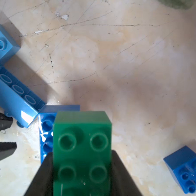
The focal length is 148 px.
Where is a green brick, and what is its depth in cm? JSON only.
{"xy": [82, 132], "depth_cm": 8.2}
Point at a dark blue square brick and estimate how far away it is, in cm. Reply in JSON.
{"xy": [187, 168], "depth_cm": 16.0}
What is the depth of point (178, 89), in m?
0.171
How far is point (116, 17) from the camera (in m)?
0.163
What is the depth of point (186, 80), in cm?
17.0
